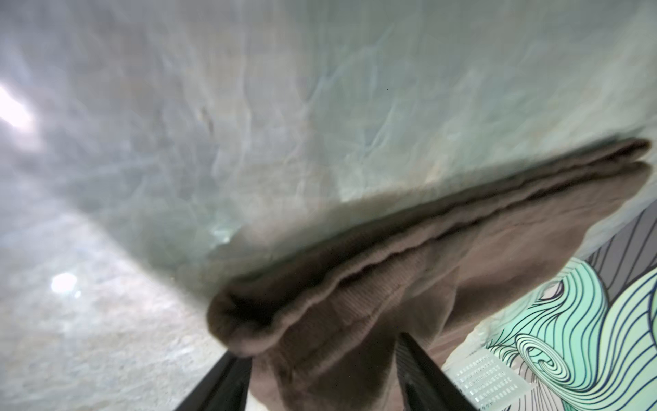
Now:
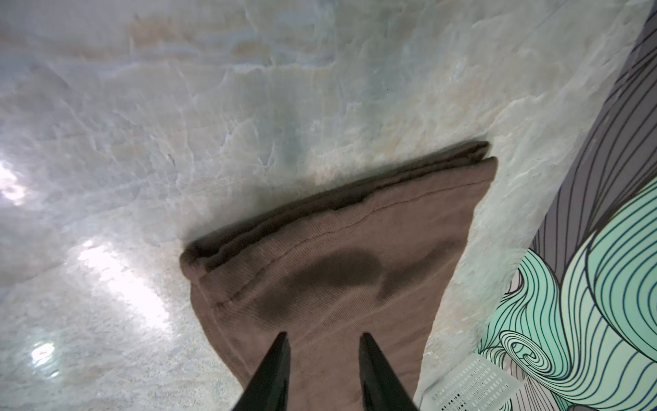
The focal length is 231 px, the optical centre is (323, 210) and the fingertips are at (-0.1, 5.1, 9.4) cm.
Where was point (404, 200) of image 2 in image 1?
[530, 220]
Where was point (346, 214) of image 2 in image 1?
[453, 244]
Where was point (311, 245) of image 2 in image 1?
[402, 290]
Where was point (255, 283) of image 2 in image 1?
[328, 350]
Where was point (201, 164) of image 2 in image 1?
[262, 136]
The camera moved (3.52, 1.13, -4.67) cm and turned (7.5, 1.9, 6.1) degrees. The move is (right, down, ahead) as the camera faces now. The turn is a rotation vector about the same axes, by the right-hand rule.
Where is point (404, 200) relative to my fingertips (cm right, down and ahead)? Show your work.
Same point in image 1: (530, 220)
Lens distortion: small
With the camera's turn undone = (530, 220) rotated by (-7.5, -1.9, -6.1) degrees = (520, 228)
Disparity in x = 520 - 404 = 116 px
Pixels from centre = 520 - 323 = 197 px
Depth = (focal length · move right - pixels from centre · move ahead) / disparity = (231 · 3.52 - 197 · (-4.67)) / 116 = (813.12 - (-919.99)) / 116 = 1733.11 / 116 = 14.9 cm
Right of the camera = (x - centre x) · depth / focal length = (404 - 323) · 14.9 / 231 = 5.2 cm
Down from the camera = (y - centre y) · depth / focal length = (200 - 210) · 14.9 / 231 = -0.6 cm
From the fingertips = (right, down, depth) - fingertips = (5.2, -0.6, 14.9) - (-0.1, 5.1, 9.4) = (5.3, -5.7, 5.5) cm
Between the fingers? no
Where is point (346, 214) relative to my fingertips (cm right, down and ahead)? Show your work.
Same point in image 1: (453, 244)
Lens distortion: small
With the camera's turn undone = (453, 244) rotated by (-7.5, -1.9, -6.1) degrees = (451, 261)
Disparity in x = 451 - 346 = 105 px
Pixels from centre = 451 - 323 = 128 px
Depth = (focal length · move right - pixels from centre · move ahead) / disparity = (231 · 3.52 - 128 · (-4.67)) / 105 = (813.12 - (-597.76)) / 105 = 1410.88 / 105 = 13.4 cm
Right of the camera = (x - centre x) · depth / focal length = (346 - 323) · 13.4 / 231 = 1.3 cm
Down from the camera = (y - centre y) · depth / focal length = (214 - 210) · 13.4 / 231 = 0.2 cm
From the fingertips = (right, down, depth) - fingertips = (1.3, 0.2, 13.4) - (-0.1, 5.1, 9.4) = (1.4, -4.9, 4.0) cm
Between the fingers? no
